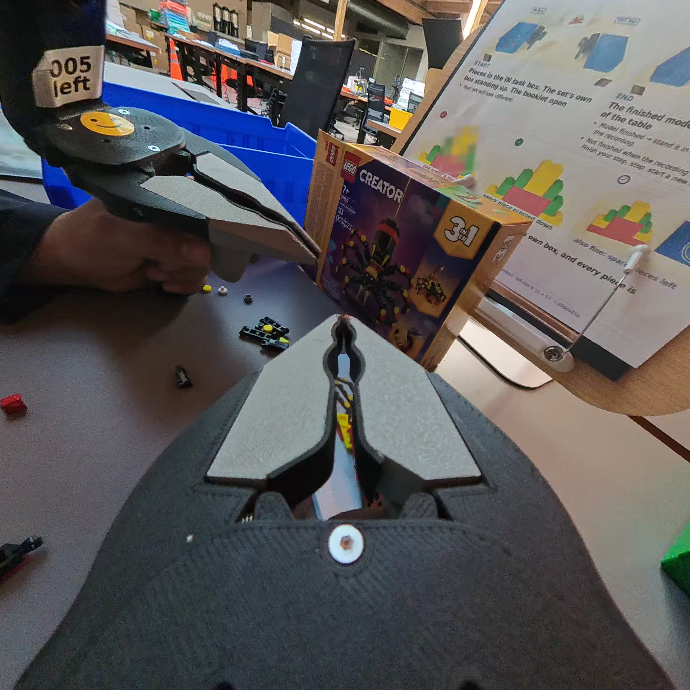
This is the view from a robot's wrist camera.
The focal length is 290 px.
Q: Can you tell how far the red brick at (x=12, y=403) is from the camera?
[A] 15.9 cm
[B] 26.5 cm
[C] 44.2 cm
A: [A] 15.9 cm
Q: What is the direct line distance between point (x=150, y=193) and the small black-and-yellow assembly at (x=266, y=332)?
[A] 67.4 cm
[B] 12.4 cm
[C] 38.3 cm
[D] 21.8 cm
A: [B] 12.4 cm
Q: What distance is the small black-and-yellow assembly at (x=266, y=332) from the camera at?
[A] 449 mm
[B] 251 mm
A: [B] 251 mm
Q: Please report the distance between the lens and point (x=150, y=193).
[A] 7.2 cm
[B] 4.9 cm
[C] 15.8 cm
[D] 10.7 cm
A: [C] 15.8 cm
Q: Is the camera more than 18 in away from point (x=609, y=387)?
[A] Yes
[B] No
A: [B] No
